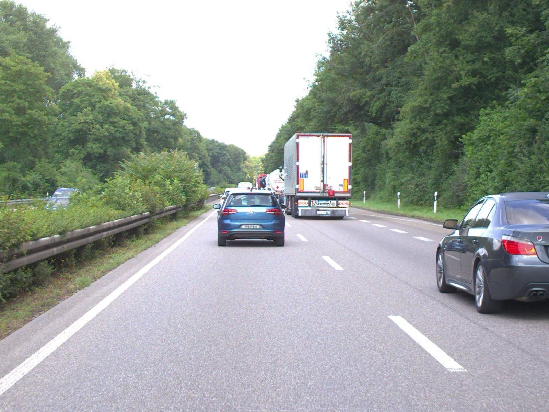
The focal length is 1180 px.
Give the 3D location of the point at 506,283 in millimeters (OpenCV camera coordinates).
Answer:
(2612, 860, 13285)

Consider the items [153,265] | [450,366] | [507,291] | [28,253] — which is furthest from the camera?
[153,265]

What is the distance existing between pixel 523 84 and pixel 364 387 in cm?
4979

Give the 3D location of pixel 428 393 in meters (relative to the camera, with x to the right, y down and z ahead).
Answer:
(1.13, 1.37, 8.68)

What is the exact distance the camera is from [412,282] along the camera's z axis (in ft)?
61.4

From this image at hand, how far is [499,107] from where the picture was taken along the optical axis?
5405 cm

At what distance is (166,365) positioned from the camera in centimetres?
986

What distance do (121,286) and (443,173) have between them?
5258 cm

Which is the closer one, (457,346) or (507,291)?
(457,346)

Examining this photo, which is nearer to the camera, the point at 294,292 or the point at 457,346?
the point at 457,346

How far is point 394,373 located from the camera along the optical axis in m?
9.56

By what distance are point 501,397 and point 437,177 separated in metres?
63.4

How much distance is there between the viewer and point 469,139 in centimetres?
6491

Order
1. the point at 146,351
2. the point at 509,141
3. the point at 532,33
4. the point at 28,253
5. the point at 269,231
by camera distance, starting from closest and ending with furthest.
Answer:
the point at 146,351, the point at 28,253, the point at 269,231, the point at 509,141, the point at 532,33

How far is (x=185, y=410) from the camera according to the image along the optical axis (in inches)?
313

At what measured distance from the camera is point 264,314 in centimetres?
1385

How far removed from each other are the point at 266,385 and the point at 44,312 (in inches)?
227

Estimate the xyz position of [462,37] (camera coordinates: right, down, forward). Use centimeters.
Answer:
(1030, -916, 6445)

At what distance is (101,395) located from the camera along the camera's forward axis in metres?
8.48

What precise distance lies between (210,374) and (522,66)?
54348 millimetres

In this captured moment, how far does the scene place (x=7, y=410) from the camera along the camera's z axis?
25.9 ft

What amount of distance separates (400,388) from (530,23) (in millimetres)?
54501

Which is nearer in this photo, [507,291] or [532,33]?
[507,291]
